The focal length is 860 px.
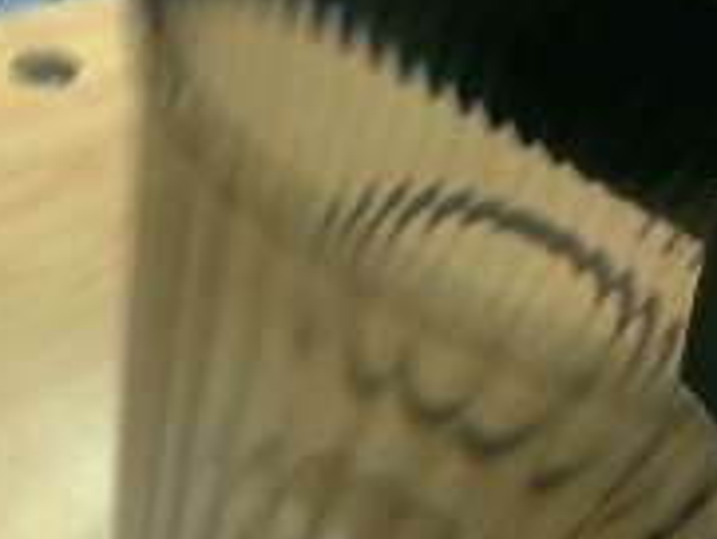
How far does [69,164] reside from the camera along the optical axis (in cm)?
51.7

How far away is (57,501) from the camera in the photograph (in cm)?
35.4

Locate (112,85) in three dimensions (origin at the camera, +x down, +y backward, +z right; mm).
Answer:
(-133, -598, -178)

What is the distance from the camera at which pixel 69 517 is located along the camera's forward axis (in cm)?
35.1

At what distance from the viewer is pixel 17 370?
39.4 cm

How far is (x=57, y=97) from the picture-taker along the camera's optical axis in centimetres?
56.9

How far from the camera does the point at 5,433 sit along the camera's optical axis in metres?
0.369

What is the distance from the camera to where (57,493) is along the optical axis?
1.171 feet

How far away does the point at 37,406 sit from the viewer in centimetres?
38.5

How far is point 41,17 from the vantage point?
2.108 feet
